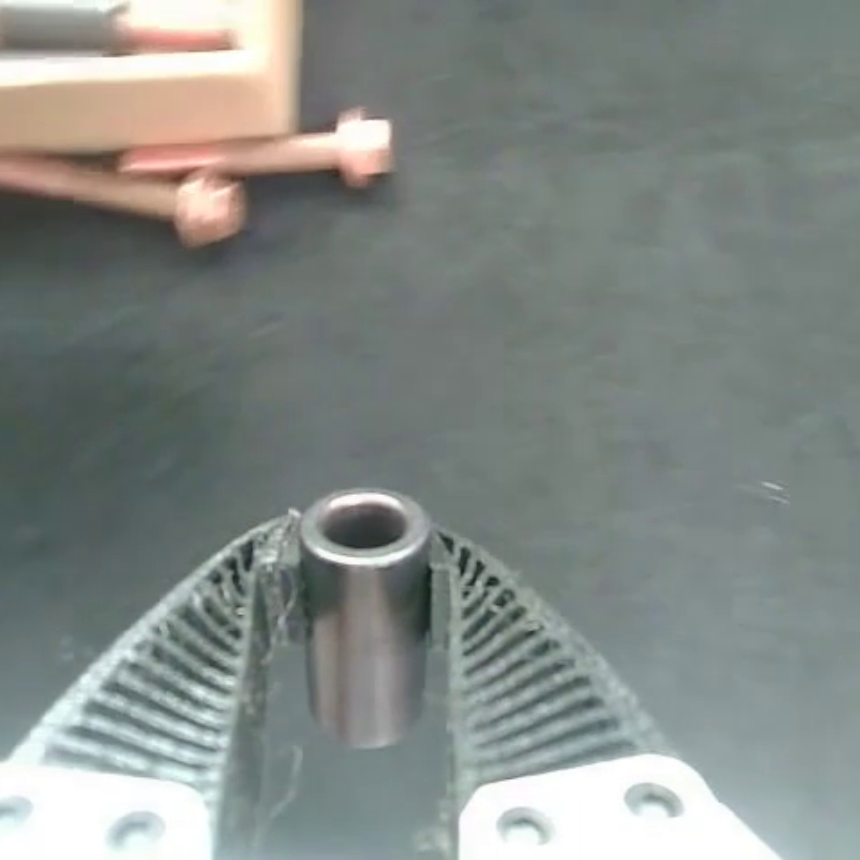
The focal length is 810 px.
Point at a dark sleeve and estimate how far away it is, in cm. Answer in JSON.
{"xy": [366, 627], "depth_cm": 12.0}
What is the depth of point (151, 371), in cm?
23.7
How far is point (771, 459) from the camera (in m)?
0.22
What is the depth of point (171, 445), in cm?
23.4
